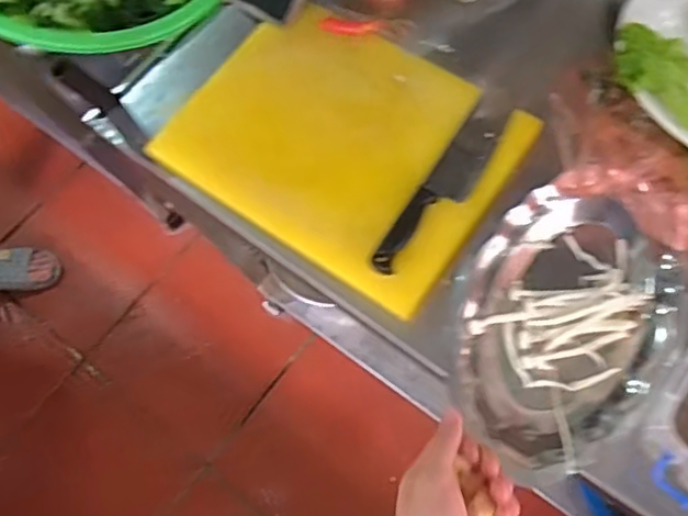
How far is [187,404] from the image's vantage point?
1673 millimetres

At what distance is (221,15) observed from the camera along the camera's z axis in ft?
3.163

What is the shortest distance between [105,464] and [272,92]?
1.135 m

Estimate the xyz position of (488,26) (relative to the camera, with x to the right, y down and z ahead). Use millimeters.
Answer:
(195, -310, 873)

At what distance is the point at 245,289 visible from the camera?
66.83 inches

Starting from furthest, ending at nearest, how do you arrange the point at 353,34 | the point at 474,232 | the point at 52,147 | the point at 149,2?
the point at 52,147 → the point at 149,2 → the point at 353,34 → the point at 474,232

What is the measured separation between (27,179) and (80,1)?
94.1 centimetres

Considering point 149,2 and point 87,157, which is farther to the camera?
point 87,157

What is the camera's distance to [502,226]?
2.489ft

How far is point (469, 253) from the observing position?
0.764m

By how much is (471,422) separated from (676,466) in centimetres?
20.1

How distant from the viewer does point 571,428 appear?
686 mm

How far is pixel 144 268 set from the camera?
1.753 metres

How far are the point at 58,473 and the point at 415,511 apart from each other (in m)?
1.418

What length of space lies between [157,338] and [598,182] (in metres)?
1.249

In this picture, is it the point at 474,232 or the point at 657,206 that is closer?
the point at 657,206

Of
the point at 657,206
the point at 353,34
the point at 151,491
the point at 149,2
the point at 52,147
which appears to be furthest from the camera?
the point at 52,147

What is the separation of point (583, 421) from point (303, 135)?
18.40 inches

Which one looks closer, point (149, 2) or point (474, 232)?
point (474, 232)

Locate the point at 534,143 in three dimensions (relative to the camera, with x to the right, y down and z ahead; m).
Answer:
(0.235, -0.141, 0.796)

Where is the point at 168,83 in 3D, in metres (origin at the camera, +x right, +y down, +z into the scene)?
(-0.233, -0.239, 0.956)

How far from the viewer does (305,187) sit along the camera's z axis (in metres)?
0.819

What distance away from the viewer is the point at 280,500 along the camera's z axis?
66.35 inches
